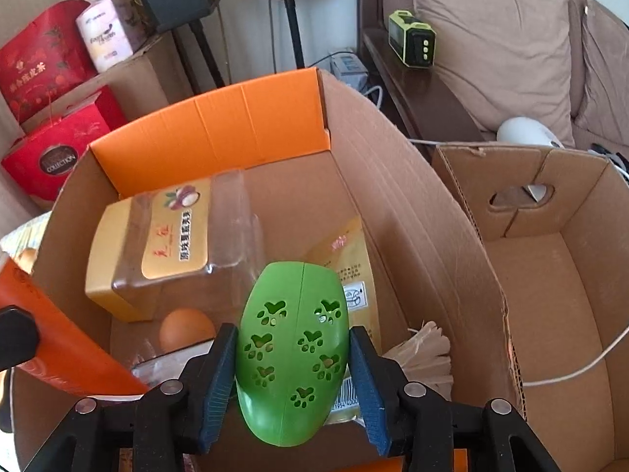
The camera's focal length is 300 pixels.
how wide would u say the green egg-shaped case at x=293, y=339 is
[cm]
Approximately 4.1 centimetres.

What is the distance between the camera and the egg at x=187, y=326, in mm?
Approximately 176 millimetres.

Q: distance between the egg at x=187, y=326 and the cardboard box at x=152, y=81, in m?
Approximately 0.556 metres.

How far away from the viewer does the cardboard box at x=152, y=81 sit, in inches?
Approximately 19.4 inches.

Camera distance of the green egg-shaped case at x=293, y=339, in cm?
Approximately 10.2 centimetres.

